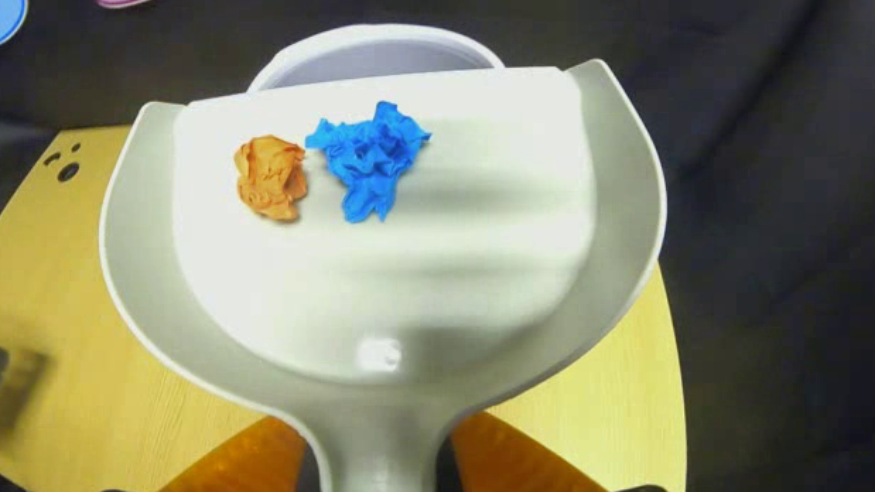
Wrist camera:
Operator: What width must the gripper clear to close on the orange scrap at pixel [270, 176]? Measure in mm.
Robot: 27 mm
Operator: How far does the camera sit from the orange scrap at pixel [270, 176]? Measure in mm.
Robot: 165 mm
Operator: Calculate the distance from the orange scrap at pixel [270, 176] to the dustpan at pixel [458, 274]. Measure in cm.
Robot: 8.0 cm
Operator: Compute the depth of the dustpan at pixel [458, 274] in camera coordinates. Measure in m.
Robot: 0.154 m
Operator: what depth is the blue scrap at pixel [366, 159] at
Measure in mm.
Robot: 168 mm
